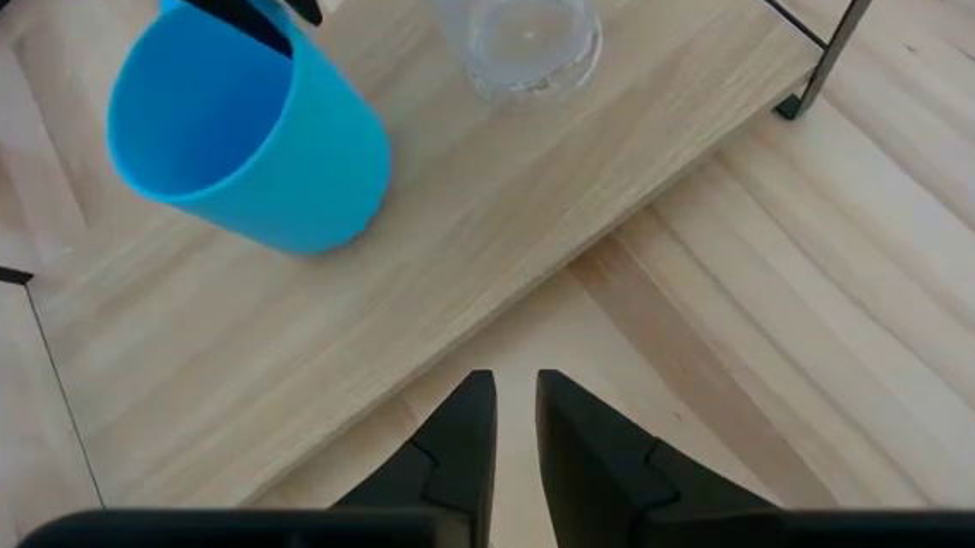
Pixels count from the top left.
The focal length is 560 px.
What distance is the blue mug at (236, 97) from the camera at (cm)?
23.9
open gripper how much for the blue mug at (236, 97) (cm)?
7.8
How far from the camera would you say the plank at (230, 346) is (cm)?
28.9
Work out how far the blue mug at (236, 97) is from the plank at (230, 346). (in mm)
125
